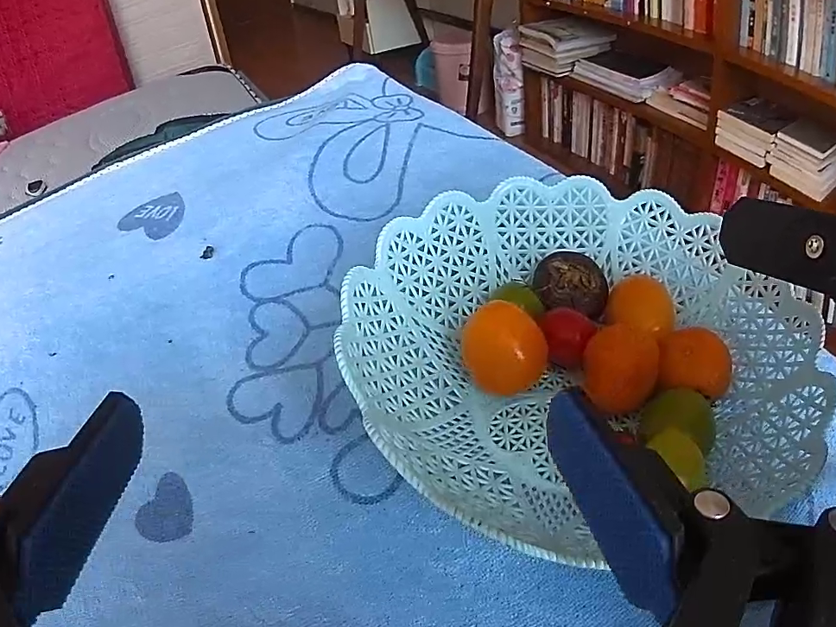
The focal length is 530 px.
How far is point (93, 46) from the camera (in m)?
2.590
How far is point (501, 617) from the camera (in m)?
0.153
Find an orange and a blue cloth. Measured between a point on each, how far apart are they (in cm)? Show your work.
Orange: pixel (501, 340), depth ≈ 21.0 cm
Blue cloth: pixel (270, 621), depth ≈ 16.9 cm
Offset across the image ≈ 14.2 cm
Depth offset = 21.0 − 16.9 = 4.1 cm
Distance = √(offset across the image² + depth offset²) = √(14.2² + 4.1²) = 14.8 cm
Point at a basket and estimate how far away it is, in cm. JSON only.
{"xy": [471, 450], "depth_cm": 20.1}
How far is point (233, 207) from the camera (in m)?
0.411
